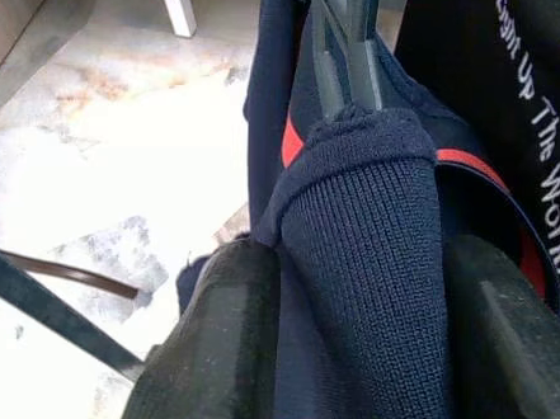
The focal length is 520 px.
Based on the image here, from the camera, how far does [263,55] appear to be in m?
0.198

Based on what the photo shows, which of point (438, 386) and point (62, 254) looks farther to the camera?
point (62, 254)

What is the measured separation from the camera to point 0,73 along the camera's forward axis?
45.33 inches

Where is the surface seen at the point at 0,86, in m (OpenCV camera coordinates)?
(-0.586, -0.257, 1.137)

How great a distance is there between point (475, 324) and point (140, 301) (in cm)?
86.6

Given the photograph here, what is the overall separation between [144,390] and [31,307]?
318 mm

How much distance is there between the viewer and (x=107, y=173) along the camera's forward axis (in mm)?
1013

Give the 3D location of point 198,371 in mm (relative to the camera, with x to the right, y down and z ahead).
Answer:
(-9, 19, 61)

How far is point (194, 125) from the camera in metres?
1.055

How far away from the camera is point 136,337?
2.805ft

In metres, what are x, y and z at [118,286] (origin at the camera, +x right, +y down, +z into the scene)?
(-0.252, 0.121, 0.829)

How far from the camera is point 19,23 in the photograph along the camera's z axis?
112.3cm

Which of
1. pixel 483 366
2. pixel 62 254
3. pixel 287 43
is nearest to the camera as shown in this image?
pixel 483 366

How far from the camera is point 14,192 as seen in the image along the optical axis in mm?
1007

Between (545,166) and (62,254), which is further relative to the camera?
(62,254)

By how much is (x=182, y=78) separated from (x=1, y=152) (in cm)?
38.2

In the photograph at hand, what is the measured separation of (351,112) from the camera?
0.290 ft

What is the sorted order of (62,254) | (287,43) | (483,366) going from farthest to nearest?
1. (62,254)
2. (287,43)
3. (483,366)

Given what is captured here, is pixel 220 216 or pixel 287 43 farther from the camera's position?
pixel 220 216

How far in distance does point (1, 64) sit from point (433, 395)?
1.266 metres

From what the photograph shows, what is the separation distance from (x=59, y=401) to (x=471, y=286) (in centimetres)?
87.8

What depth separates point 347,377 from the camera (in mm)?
79
